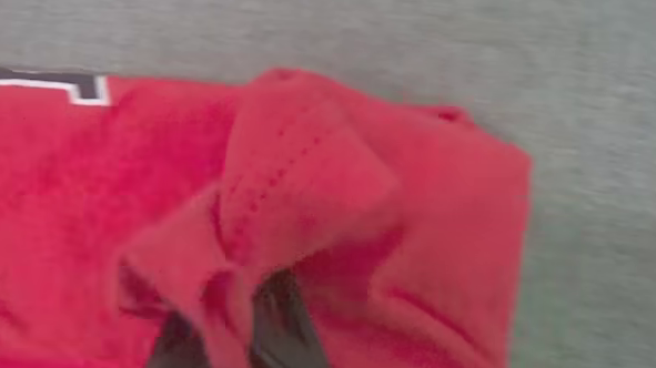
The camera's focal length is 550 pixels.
Question: Looking at this photo, what's the depth of the shirt at 16,170 in metres? Answer in JSON.
Answer: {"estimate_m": 0.148}

Question: If I'm looking through this camera, how far away is the spot at 561,155 in metres? Answer in JSON.
Answer: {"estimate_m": 0.164}

Question: What's the depth to the spot at 379,12 in metres? Answer in JSON.
Answer: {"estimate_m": 0.170}

Question: What's the depth of the spot at 411,58 in this frame in metres? Answer in JSON.
Answer: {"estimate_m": 0.168}

Question: Depth estimate for the spot at 564,58, please. Report lengths in metres. Answer in JSON.
Answer: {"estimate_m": 0.168}

Question: Work out how far the spot at 597,20 is from the camera's viewpoint. Report lengths in metres. Answer in JSON.
Answer: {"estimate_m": 0.169}

Question: Compute the depth of the spot at 438,18 in camera coordinates. Report lengths in metres. Answer in JSON.
Answer: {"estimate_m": 0.170}

